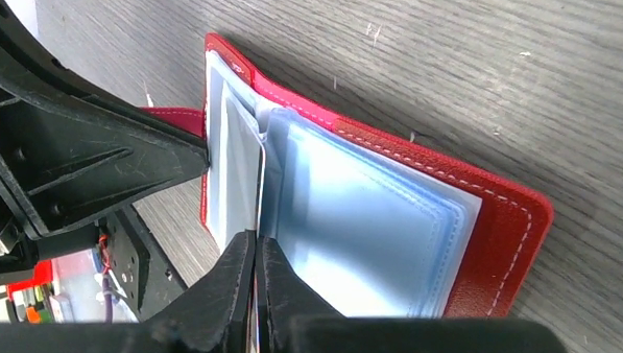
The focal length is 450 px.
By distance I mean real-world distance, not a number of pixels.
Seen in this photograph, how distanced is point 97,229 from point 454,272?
339mm

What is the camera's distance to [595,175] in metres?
0.102

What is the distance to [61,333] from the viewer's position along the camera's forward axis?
31mm

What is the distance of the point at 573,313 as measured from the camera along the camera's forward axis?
0.360 feet

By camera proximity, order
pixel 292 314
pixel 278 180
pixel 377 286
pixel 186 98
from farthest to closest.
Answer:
pixel 186 98 → pixel 278 180 → pixel 377 286 → pixel 292 314

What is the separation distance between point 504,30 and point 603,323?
69mm

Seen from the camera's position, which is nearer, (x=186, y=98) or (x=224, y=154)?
(x=224, y=154)

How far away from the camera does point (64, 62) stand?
1.394ft

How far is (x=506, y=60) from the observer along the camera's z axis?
0.111m

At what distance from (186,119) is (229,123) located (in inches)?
1.78

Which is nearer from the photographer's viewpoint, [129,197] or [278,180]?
[278,180]

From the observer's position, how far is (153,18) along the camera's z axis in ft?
0.826

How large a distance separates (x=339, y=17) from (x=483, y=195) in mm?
73

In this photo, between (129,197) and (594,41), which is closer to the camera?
(594,41)

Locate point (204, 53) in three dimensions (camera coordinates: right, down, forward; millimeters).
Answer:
(-52, -59, 216)

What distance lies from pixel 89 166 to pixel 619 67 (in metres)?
0.184

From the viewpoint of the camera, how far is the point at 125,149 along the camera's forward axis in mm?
194

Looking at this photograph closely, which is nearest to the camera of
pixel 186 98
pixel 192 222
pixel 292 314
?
pixel 292 314

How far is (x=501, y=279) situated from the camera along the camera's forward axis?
0.113 meters

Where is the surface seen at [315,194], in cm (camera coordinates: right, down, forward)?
(0.1, 0.6, 15.0)

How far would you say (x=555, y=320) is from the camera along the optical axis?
0.113 meters

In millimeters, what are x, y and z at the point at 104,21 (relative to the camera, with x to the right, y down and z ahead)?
(-149, -112, 313)

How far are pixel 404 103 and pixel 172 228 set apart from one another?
204 mm
